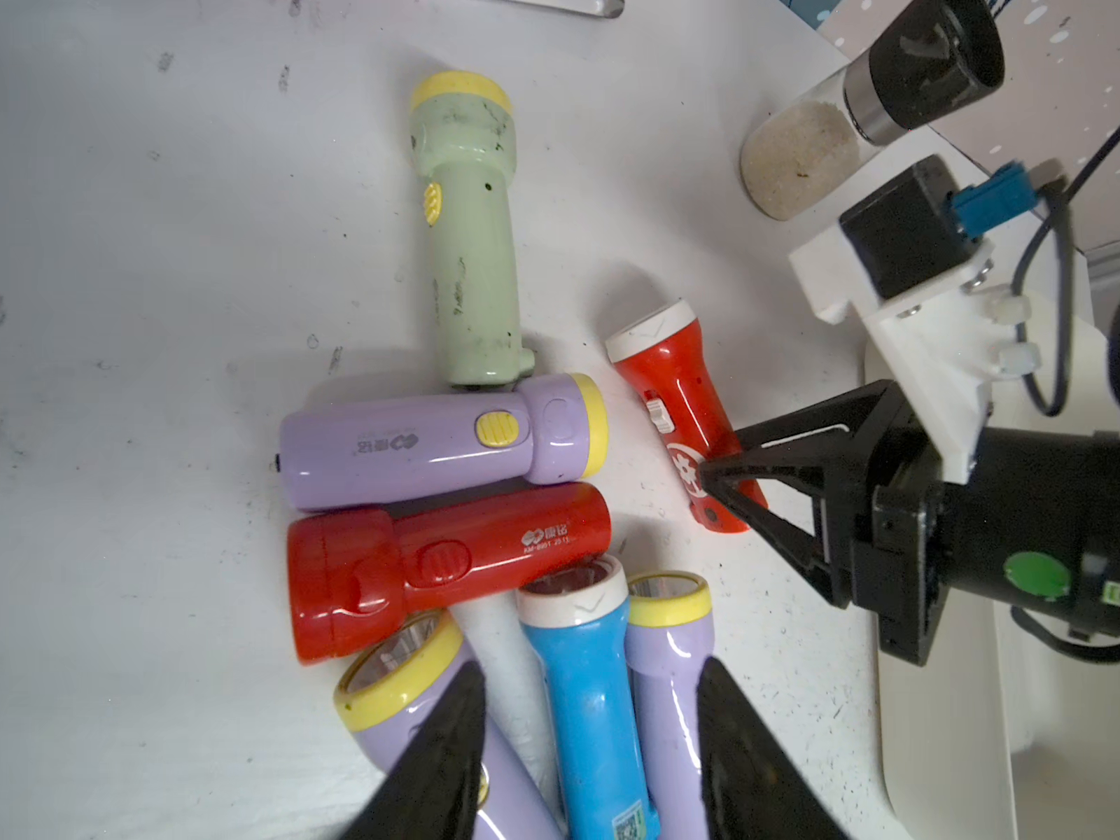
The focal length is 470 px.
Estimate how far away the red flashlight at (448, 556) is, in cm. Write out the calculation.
True span ≈ 11.6 cm
Opposite edges: (291, 595), (609, 518)
Span in pixels = √((609 − 291)² + (595 − 518)²) = 327 px
Distance from the camera = focal length × true span ÷ span in pixels = 470 × 11.6 ÷ 327 = 16.7 cm
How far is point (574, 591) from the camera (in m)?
0.184
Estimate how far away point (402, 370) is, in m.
0.208
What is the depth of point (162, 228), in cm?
17.6
